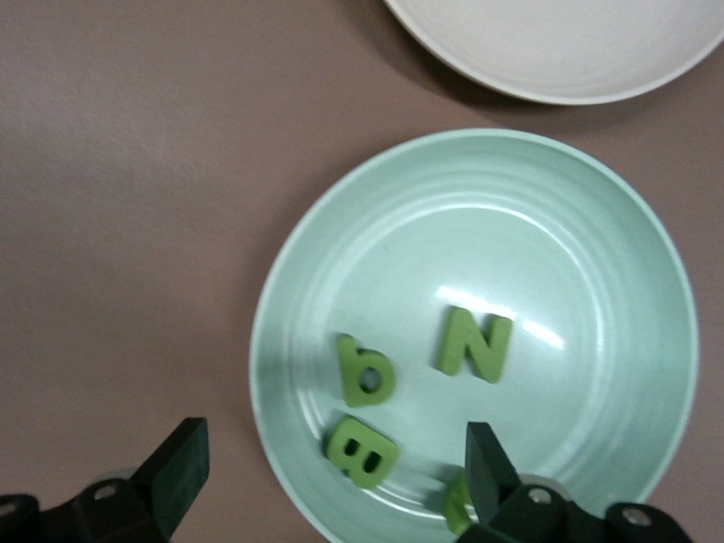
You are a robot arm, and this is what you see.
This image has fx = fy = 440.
Operator: Let me know the depth of the point at [240, 103]. I need it in millimeters. Leave out the unit.
Robot: 194
Operator: What is the distance between the camera and the point at [410, 212] (millimeters)? Leave out the unit.
Robot: 198
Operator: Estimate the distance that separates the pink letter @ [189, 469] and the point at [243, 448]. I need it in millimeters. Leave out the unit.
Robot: No pink letter visible
